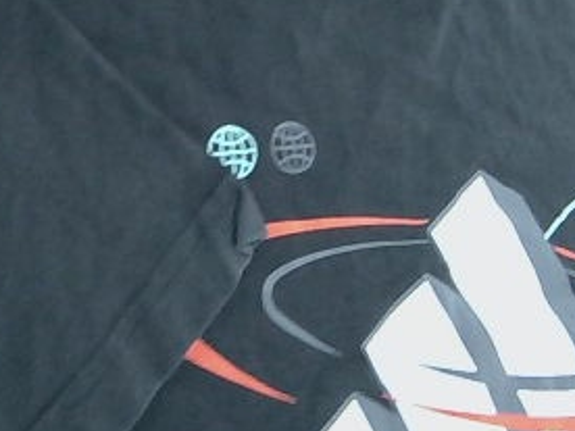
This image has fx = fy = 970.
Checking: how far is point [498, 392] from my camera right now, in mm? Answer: 356mm
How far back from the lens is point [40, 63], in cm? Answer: 27.9cm
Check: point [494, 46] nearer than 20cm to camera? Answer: nope
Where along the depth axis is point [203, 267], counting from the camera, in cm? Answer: 29.6cm
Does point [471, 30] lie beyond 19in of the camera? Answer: nope
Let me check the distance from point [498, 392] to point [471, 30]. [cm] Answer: 13.6cm
